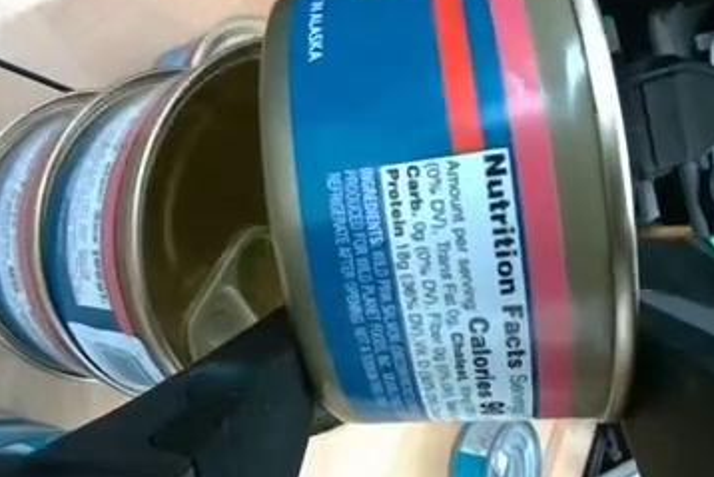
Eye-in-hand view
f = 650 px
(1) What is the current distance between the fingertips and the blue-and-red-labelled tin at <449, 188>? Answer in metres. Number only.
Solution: 0.036
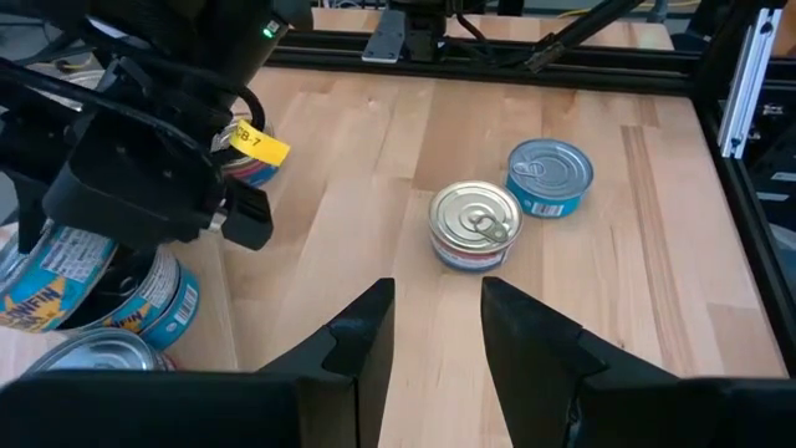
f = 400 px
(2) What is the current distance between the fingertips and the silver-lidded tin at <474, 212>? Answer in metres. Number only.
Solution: 0.270
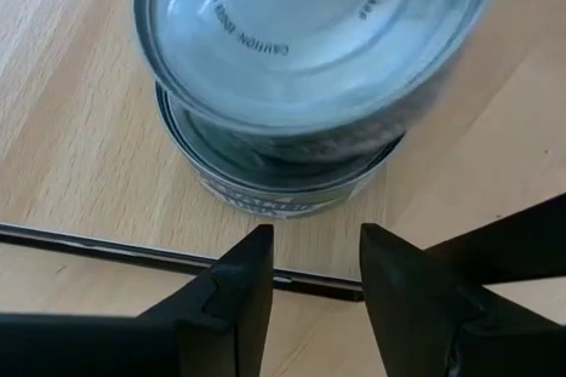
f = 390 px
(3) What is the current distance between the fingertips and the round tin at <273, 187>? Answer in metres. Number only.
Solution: 0.029
